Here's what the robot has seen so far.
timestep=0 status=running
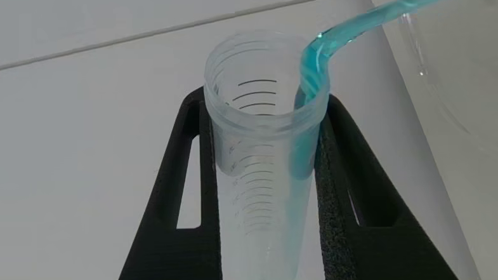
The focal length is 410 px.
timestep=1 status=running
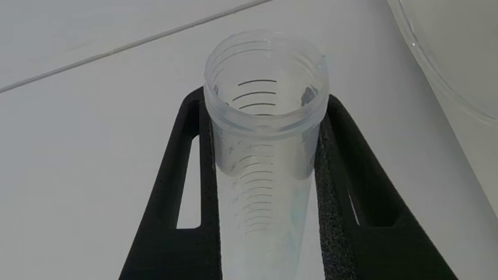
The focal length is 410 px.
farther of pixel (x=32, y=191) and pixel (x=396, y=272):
pixel (x=32, y=191)
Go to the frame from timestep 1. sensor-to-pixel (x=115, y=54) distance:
39.7 cm
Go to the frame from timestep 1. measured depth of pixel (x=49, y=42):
40.6 cm
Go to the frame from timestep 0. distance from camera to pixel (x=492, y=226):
33.6 cm
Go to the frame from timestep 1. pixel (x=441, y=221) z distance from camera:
34.1 cm
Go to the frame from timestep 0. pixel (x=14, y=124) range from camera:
37.6 cm
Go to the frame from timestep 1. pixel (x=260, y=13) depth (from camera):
39.4 cm
